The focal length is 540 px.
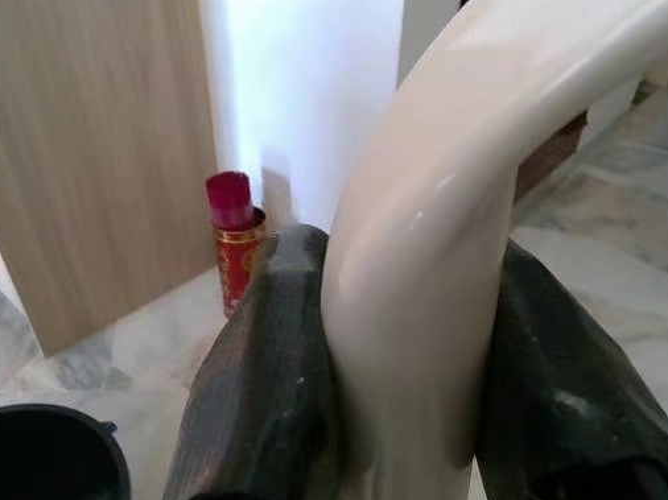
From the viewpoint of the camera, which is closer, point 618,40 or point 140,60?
point 618,40

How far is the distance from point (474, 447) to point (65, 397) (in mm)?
1015

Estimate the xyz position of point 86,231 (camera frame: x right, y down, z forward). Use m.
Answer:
(-0.455, -0.034, 0.967)

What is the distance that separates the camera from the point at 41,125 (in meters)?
0.850

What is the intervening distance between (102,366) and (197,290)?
26.2cm

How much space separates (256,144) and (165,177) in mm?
196

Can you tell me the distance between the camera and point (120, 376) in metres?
0.968

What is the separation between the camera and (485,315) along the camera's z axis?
0.203ft

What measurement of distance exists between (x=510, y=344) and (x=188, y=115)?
1.057m

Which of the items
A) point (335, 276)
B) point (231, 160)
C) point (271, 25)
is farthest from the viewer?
point (231, 160)

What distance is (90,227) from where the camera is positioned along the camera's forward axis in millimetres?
968

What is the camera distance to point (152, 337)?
1.053m

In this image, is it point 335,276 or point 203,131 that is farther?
point 203,131

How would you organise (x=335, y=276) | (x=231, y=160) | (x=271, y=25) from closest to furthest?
(x=335, y=276)
(x=271, y=25)
(x=231, y=160)

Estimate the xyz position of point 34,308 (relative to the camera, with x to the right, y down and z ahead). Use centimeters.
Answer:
(-54.0, 10.5, 94.7)

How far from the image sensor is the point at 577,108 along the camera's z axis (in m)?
0.070

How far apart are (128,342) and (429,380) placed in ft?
3.529

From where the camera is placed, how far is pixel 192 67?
1008mm

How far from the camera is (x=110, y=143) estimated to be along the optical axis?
94.0 cm

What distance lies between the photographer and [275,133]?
3.217 ft

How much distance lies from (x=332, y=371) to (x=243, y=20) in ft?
3.181

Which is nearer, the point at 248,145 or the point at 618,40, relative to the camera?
the point at 618,40

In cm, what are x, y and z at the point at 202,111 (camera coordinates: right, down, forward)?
(-26.3, -27.7, 106.0)
